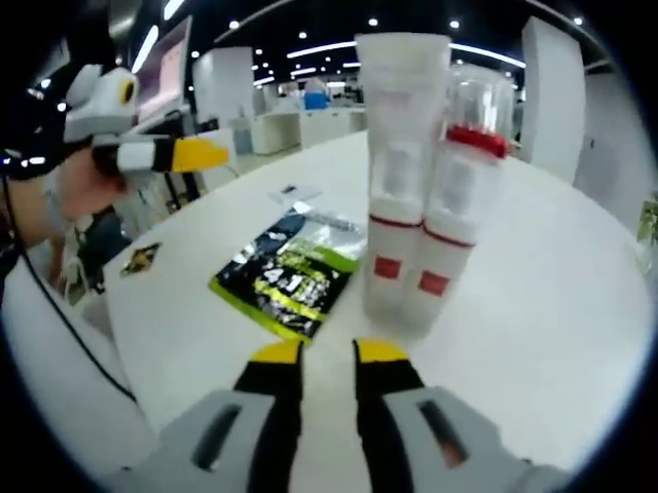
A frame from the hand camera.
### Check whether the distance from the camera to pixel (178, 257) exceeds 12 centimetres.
Yes.

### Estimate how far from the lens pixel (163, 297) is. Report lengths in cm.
Its depth is about 17.6 centimetres.

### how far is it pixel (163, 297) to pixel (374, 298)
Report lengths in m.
Estimated: 0.212 metres.

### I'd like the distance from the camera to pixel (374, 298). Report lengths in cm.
About 13.9 centimetres from the camera.

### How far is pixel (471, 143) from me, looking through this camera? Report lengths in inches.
3.3 inches from the camera.

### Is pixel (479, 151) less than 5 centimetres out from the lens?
No.

